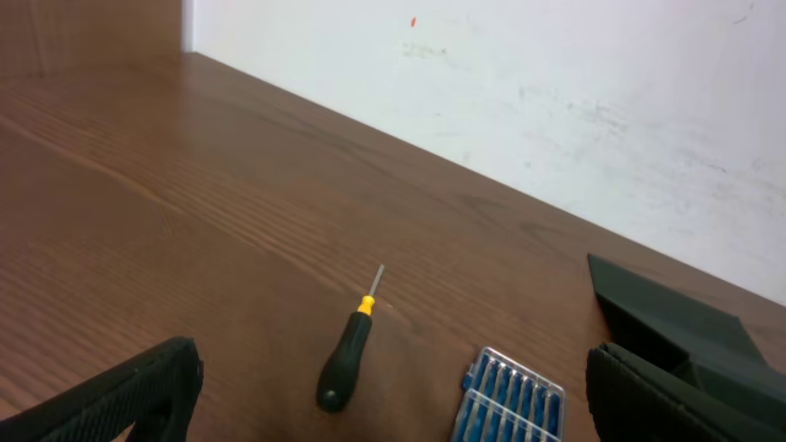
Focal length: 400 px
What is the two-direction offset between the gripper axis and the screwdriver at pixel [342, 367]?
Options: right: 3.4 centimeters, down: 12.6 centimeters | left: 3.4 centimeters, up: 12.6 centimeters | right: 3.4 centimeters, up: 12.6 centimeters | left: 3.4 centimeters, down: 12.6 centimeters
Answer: left: 3.4 centimeters, down: 12.6 centimeters
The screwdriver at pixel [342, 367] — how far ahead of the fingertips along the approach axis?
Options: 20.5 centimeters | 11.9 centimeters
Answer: 11.9 centimeters
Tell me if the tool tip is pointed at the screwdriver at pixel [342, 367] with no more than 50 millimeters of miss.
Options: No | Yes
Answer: No
